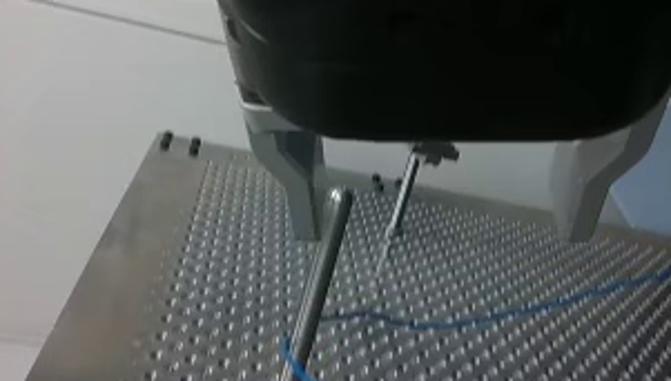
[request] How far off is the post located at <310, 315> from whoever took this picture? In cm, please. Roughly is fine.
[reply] 33 centimetres
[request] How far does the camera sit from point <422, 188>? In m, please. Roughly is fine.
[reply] 0.82 metres
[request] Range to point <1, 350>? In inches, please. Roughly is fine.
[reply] 55 inches
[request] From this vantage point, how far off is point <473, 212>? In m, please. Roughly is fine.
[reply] 0.78 metres
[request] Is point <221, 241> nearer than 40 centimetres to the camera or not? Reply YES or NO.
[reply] NO
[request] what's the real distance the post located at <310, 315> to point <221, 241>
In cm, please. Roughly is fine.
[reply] 26 centimetres
